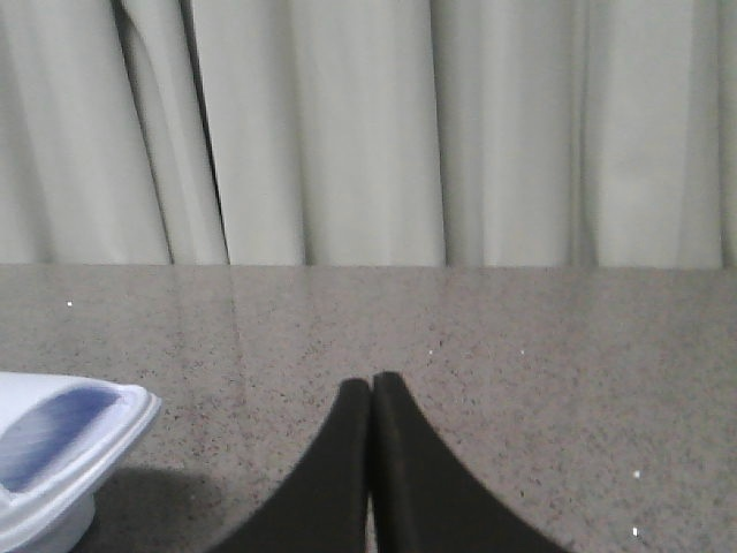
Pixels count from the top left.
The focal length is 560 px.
how much behind the point at (496, 52) is the point at (336, 179)
Answer: 0.09 m
how much behind the point at (98, 464) is the point at (76, 422)
Answer: 0.05 m
So how far away from us is the point at (105, 77) in this picture?
Answer: 0.64 m
Please report the distance between the lens and the point at (143, 58).
Answer: 0.64 m
The point at (668, 100) to the point at (143, 58), how far?
Answer: 0.56 m
the depth at the point at (668, 100)?
Answer: 0.56 m
how far between the point at (76, 422) and the point at (98, 464)
Answer: 0.06 m
How far is the point at (105, 77) away from the point at (496, 52)?
Answer: 0.43 m
